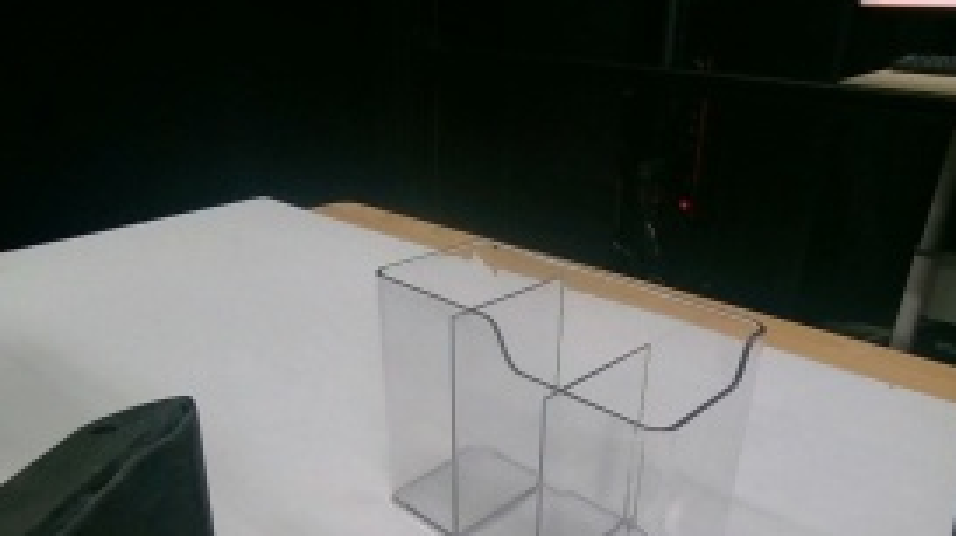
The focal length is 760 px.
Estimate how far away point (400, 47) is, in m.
1.515
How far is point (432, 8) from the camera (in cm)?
155.1
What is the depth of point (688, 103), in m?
2.096
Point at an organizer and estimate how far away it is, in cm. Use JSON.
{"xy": [576, 488], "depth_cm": 24.0}
